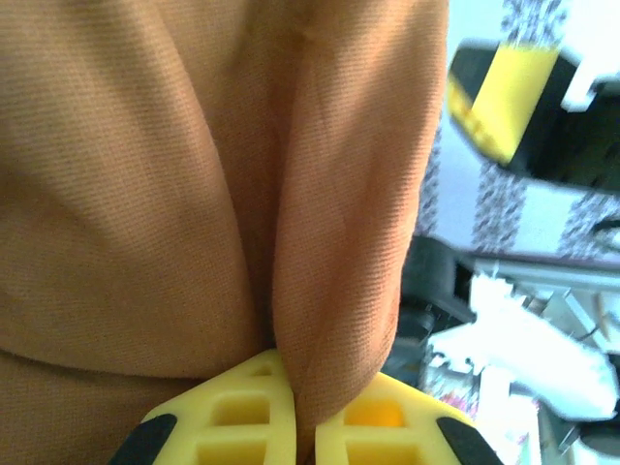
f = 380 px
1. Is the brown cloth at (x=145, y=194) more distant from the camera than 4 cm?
Yes
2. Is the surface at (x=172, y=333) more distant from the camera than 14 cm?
No
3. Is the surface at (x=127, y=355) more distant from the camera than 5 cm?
Yes
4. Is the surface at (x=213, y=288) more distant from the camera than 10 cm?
No
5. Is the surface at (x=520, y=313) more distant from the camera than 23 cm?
Yes
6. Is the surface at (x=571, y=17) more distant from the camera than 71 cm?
No
